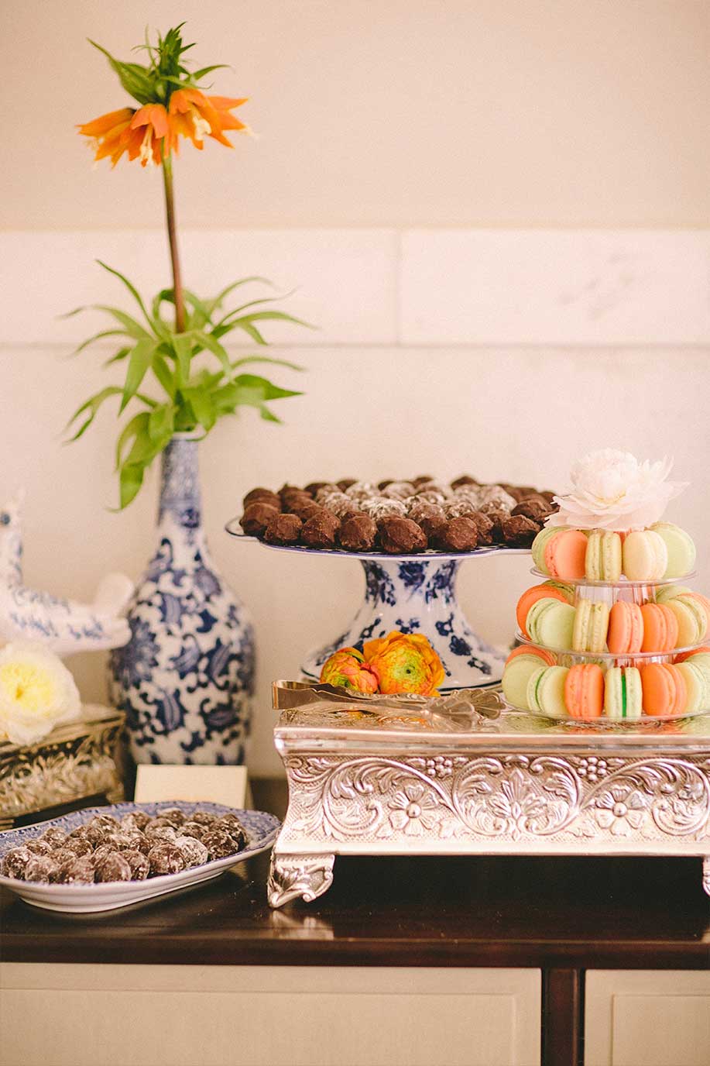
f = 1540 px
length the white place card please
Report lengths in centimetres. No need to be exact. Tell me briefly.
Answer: About 10 cm, I think.
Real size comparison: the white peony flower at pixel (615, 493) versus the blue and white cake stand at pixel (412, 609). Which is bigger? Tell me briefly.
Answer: That would be the blue and white cake stand.
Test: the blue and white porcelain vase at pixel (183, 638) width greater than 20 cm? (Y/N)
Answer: N
